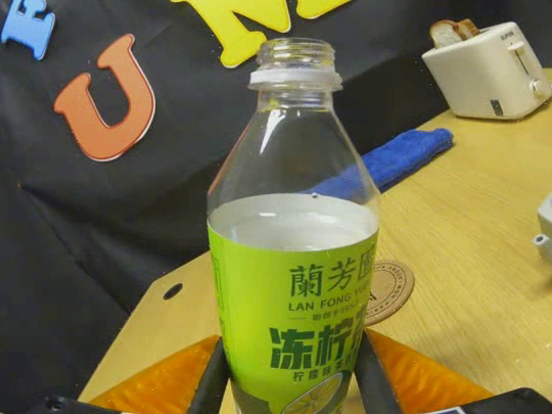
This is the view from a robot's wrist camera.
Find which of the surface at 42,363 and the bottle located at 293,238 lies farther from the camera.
The surface at 42,363
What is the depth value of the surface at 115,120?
26.4 in
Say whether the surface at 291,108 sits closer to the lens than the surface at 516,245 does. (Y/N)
Y
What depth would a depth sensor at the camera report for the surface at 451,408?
2.6 in
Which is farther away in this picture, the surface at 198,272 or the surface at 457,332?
The surface at 198,272
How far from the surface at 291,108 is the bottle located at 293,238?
1.9 in
